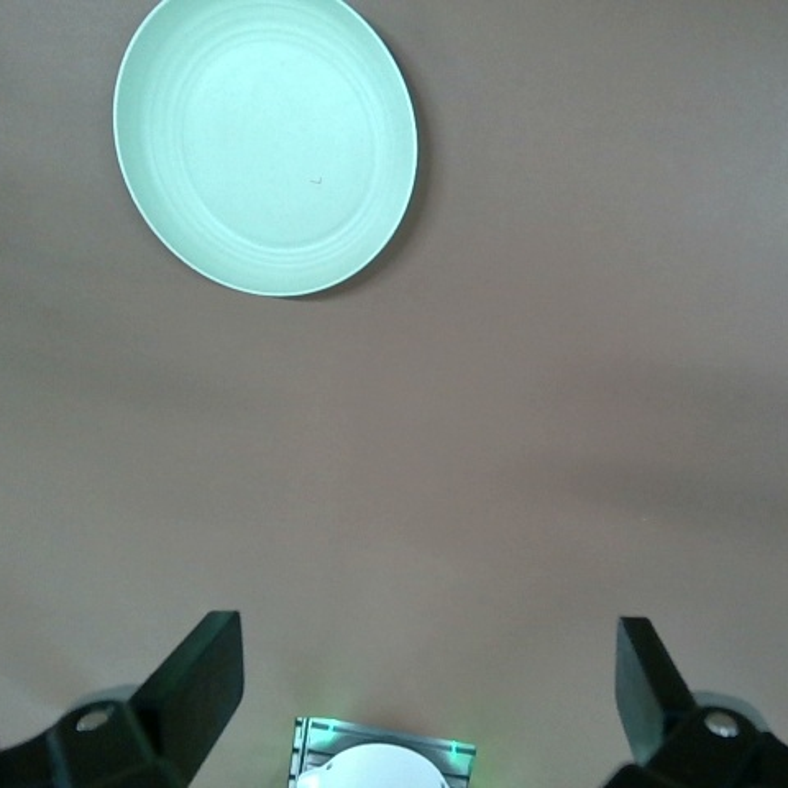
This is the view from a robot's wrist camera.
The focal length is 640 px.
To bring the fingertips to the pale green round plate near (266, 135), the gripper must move 148 millimetres left, 222 millimetres up and 352 millimetres forward.
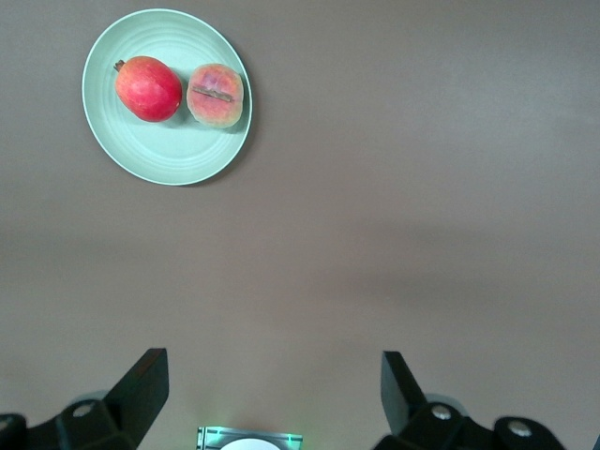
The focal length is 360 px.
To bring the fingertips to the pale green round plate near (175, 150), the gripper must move 170 millimetres left, 127 millimetres up and 381 millimetres forward.
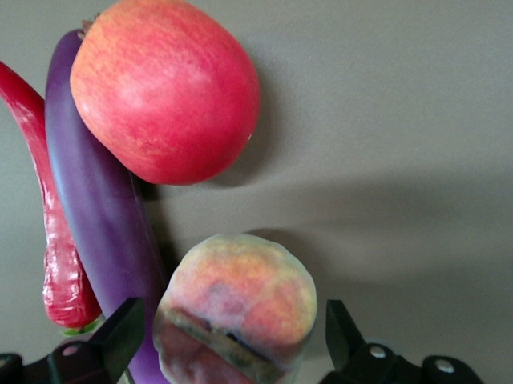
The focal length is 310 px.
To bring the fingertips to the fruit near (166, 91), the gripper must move 22 millimetres left, 101 millimetres up and 44 millimetres back.
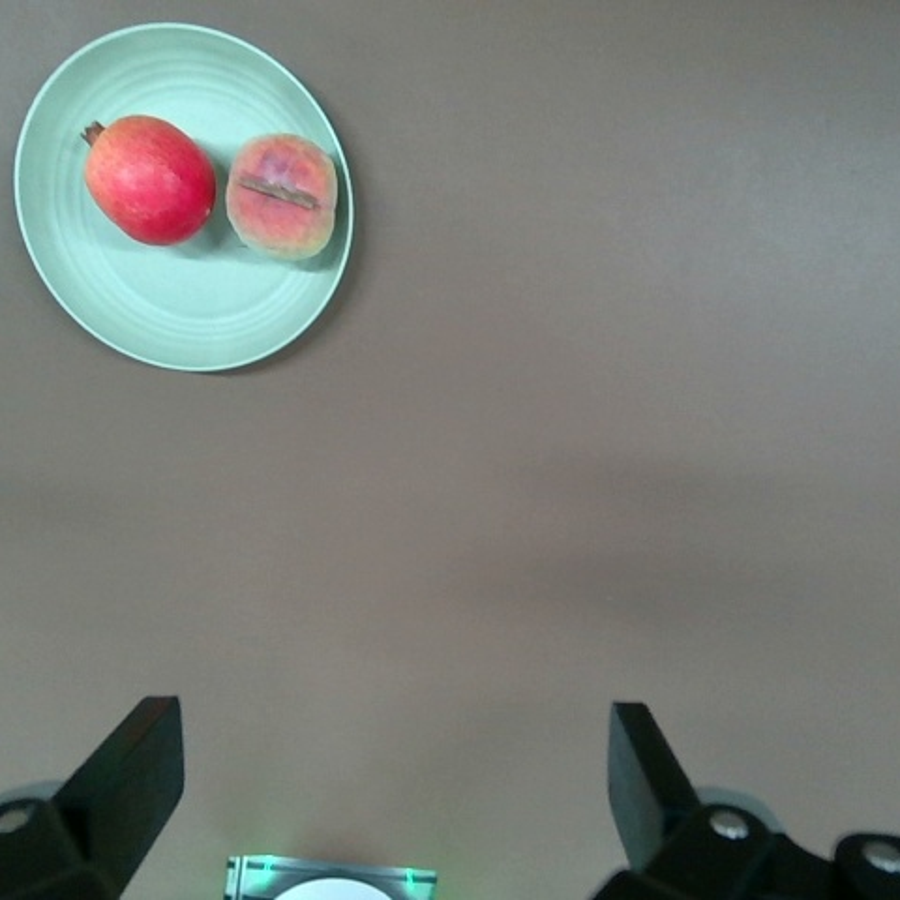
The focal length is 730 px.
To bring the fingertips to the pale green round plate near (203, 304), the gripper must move 168 millimetres left, 125 millimetres up and 388 millimetres forward.
